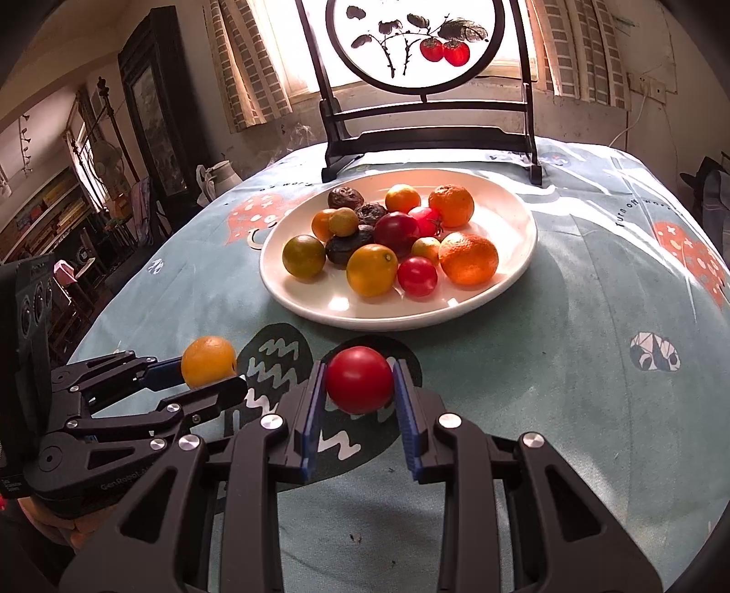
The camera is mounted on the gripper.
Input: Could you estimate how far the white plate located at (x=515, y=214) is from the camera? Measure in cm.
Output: 22.8 cm
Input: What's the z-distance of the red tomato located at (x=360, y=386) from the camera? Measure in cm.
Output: 10.9 cm
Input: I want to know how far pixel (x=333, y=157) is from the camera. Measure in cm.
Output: 45.3 cm
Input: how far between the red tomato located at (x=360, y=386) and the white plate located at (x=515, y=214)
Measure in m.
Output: 0.220 m
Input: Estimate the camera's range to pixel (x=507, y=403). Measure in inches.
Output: 5.3 in
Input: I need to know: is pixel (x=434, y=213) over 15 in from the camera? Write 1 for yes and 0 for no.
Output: 0
